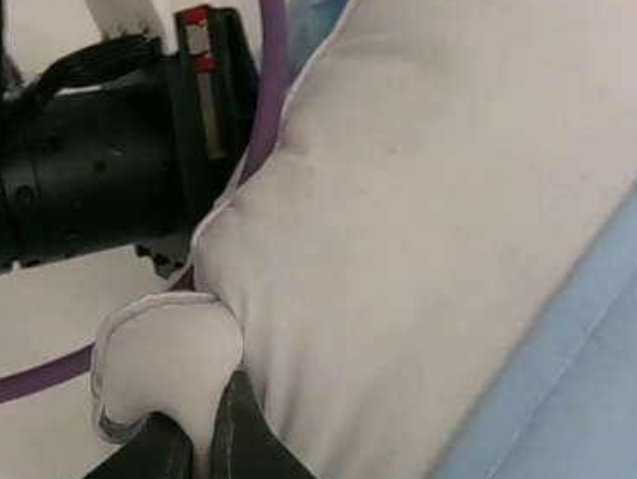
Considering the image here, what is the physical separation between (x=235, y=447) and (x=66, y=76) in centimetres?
13.1

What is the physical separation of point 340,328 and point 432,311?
29 millimetres

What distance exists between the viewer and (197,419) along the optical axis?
0.109m

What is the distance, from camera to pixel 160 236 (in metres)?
0.227

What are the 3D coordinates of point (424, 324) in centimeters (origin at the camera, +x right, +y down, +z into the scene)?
(2.8, 2.3, 18.4)

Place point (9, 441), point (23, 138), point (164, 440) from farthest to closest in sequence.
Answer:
1. point (9, 441)
2. point (23, 138)
3. point (164, 440)

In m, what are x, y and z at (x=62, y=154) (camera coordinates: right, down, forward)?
(-0.073, -0.025, 0.191)

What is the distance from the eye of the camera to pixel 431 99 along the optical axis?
8.20 inches

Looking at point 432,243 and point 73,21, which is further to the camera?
point 73,21

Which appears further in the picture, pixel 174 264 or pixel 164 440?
pixel 174 264

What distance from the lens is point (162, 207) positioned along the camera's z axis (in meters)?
0.217

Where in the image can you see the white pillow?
[496,174]

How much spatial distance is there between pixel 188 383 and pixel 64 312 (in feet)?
0.972

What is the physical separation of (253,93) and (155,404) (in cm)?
13.0

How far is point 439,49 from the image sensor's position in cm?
21.7

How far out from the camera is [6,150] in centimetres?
17.9

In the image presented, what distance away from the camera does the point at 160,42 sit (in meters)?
0.205

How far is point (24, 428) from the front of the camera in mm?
362
